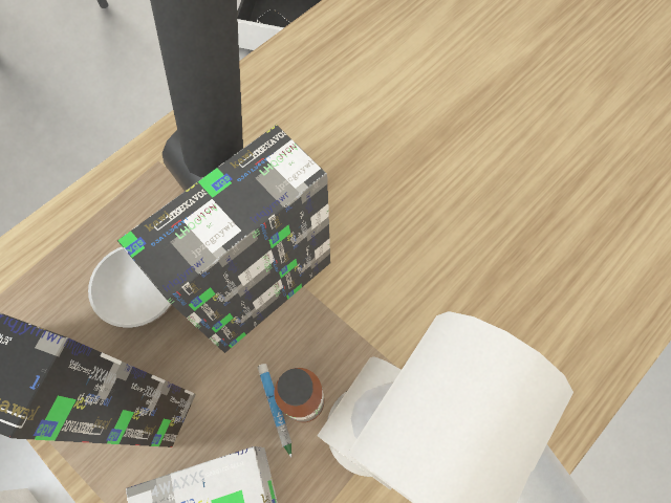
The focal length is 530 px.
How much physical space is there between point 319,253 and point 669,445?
1213mm

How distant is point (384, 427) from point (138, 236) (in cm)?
27.6

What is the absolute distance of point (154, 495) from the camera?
0.475 m

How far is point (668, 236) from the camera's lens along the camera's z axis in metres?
0.645

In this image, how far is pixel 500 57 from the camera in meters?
0.746

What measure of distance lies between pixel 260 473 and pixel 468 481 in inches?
13.20

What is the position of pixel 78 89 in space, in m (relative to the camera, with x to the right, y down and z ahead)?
(-0.794, -0.501, 1.679)

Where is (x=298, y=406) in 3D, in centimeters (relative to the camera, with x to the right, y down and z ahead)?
(-3.2, 13.5, 46.5)

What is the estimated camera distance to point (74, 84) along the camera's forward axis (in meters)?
1.686

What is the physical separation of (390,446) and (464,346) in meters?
0.049

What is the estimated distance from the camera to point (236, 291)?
1.583ft

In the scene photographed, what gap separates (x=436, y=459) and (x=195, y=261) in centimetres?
26.4

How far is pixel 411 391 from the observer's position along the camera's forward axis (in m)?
0.215

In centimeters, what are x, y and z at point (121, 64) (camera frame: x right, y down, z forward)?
(-67.7, -59.3, 171.4)

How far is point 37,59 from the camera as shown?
67.76 inches

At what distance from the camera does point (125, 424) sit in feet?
1.395

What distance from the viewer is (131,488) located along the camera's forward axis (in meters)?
0.477

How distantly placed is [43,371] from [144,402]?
15.9cm
